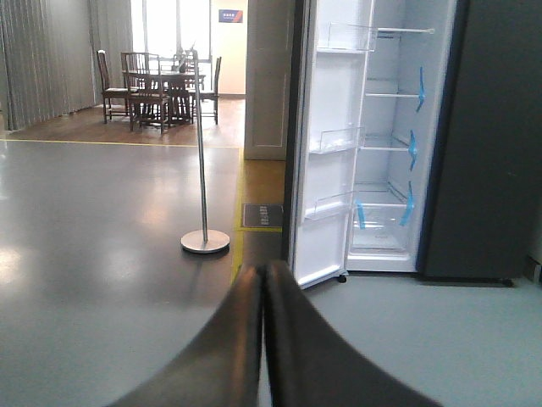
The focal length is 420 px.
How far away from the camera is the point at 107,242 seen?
7.751 feet

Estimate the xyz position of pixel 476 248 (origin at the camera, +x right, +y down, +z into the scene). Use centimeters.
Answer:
(100.2, 29.3, 196.8)

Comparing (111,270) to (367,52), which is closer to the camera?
(367,52)

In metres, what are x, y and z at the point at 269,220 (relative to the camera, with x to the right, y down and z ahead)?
(0.060, 0.230, 2.744)

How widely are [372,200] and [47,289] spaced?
5.400 ft

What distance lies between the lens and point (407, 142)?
2.13 metres

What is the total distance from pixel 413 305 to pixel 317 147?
0.82 meters

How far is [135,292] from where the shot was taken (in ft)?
6.12

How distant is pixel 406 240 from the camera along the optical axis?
6.831ft

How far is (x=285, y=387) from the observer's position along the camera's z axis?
0.06 metres

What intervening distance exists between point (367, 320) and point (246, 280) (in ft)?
5.67

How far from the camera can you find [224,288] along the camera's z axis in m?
1.91

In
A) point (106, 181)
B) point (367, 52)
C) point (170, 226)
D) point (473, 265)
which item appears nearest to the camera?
point (367, 52)

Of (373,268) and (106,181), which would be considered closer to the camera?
(373,268)

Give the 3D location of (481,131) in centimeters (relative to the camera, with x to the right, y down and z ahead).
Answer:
(93.9, -23.3, 180.2)

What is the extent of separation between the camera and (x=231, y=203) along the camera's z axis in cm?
305.8

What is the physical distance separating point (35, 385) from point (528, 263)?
2.21 m

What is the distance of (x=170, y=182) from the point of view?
3.54 meters

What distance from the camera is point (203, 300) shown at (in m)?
1.80

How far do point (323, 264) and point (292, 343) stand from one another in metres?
1.87

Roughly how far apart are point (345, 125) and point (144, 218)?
1562 mm

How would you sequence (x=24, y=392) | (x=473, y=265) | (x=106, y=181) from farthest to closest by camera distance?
(x=106, y=181)
(x=473, y=265)
(x=24, y=392)

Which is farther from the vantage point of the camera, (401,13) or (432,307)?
(401,13)
